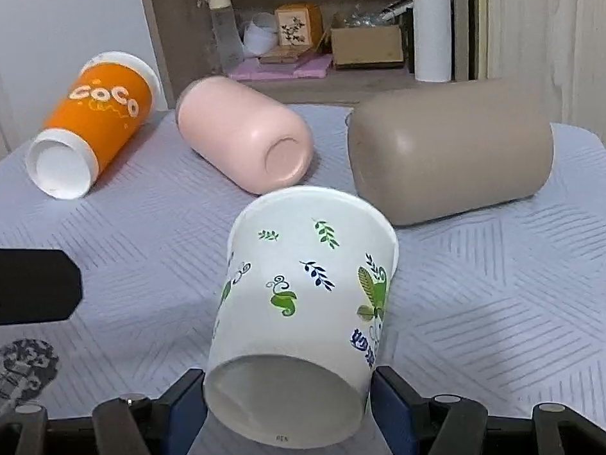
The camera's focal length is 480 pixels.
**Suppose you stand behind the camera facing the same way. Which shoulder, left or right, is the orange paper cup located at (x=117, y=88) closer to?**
left

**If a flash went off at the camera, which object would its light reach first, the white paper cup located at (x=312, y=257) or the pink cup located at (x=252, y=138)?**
the white paper cup

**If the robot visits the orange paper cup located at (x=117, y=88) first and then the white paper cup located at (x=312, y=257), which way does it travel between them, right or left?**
right

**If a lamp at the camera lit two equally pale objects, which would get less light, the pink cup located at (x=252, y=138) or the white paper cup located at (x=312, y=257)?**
the pink cup

